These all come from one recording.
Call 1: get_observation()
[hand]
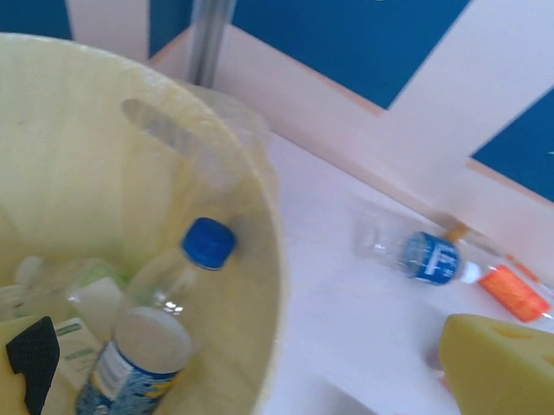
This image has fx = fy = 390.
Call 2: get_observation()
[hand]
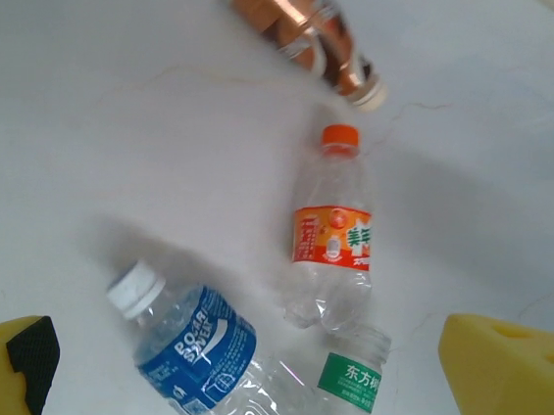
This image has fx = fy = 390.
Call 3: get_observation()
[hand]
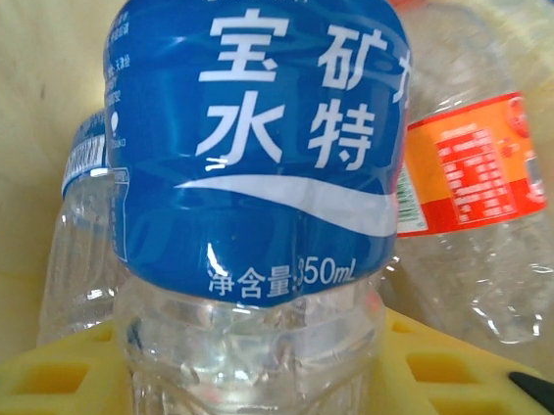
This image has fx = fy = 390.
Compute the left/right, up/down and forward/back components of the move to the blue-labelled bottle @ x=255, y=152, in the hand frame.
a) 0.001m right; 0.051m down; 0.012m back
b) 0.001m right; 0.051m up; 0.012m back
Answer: b)
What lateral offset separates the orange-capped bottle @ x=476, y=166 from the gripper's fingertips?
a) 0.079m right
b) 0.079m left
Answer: a)
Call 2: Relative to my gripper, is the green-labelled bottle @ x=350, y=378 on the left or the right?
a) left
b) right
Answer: b)
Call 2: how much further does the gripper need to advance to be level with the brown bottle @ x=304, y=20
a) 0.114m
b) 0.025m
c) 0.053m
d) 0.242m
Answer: d)
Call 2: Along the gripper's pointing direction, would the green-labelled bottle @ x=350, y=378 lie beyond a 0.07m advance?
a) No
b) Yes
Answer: b)
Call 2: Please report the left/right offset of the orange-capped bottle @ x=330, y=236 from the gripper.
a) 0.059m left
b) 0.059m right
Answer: b)
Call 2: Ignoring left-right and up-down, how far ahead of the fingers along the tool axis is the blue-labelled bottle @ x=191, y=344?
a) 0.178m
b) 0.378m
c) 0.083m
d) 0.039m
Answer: c)
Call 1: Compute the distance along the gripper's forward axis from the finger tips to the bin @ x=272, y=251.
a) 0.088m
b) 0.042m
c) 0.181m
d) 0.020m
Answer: a)
